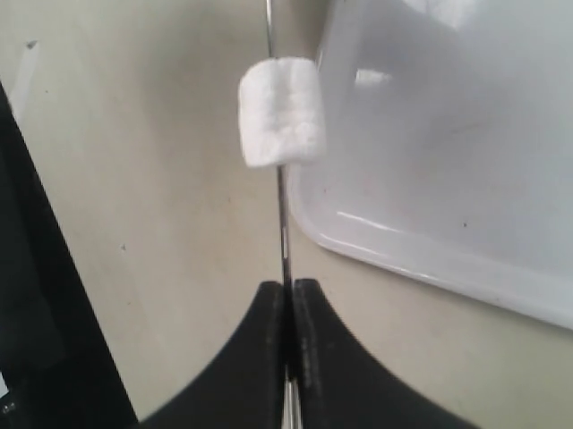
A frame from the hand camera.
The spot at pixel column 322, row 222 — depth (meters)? That's 0.225 m.
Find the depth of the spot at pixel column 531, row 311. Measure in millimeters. About 184 mm from the camera.
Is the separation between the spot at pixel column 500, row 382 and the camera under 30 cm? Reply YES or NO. YES
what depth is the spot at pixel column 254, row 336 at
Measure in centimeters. Maybe 8.7 cm.
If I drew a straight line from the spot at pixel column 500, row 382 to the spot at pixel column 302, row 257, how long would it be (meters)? Estimated: 0.105 m.
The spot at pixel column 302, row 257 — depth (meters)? 0.235 m.
